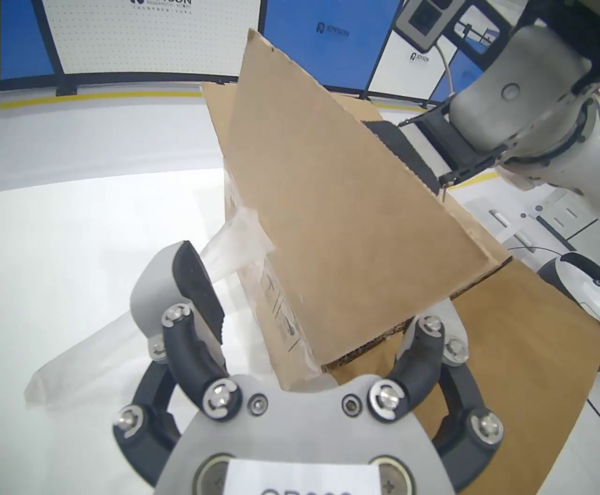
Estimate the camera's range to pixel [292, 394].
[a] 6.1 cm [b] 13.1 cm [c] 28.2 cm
[a] 6.1 cm
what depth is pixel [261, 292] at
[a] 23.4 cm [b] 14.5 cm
[a] 23.4 cm
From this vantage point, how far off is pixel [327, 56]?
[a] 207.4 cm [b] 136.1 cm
[a] 207.4 cm
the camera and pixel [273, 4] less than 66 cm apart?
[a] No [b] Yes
[a] No
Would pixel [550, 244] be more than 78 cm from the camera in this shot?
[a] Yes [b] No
[a] Yes
